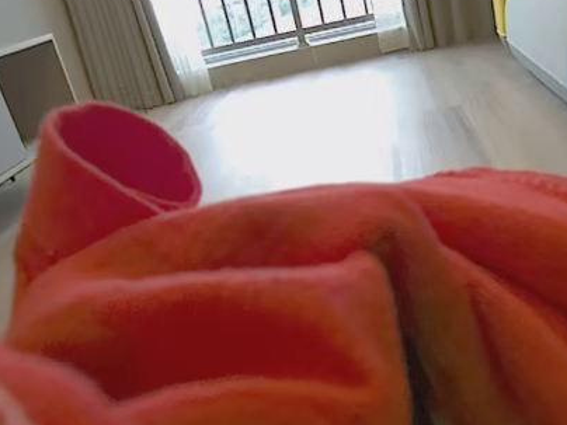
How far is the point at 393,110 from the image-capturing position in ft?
7.982

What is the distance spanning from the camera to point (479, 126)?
2.016m

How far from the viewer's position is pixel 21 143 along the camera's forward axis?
2304 mm

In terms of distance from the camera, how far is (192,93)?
145.70 inches

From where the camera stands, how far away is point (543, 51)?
6.593ft

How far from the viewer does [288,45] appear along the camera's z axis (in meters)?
3.666

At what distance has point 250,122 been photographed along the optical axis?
9.208 feet

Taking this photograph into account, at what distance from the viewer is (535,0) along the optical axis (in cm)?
210.9

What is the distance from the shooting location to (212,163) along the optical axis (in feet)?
7.751
